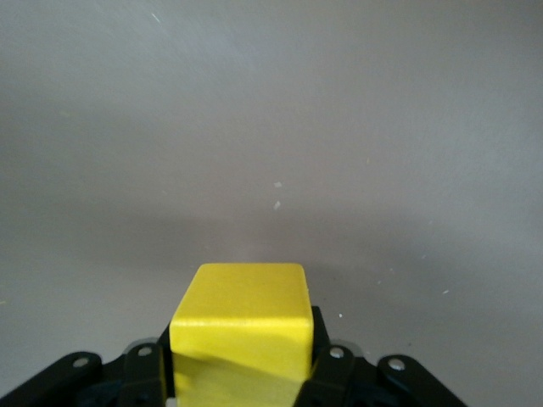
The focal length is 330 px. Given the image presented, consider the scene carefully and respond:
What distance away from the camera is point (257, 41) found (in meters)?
0.223

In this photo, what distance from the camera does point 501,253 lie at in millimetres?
248

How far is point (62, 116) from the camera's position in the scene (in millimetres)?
239

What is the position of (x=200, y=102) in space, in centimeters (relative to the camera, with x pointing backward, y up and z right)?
(-23.3, 7.3, -5.2)

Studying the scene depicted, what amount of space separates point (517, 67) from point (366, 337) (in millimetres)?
226

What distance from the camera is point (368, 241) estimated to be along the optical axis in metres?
0.250

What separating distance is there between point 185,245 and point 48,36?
176 mm

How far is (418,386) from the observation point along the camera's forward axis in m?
0.096

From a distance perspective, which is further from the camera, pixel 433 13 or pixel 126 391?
pixel 433 13

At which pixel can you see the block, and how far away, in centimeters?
(242, 327), 11.6 centimeters

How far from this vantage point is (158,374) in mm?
105

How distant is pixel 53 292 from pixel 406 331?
0.965ft

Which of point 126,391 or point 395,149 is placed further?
point 395,149

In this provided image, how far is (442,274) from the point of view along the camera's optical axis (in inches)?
10.00

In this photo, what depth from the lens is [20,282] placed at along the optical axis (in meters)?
0.270

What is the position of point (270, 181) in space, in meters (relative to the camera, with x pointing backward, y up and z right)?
(-0.243, 0.017, -0.003)

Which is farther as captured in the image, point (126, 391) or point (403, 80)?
point (403, 80)

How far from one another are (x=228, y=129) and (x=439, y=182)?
0.518 ft
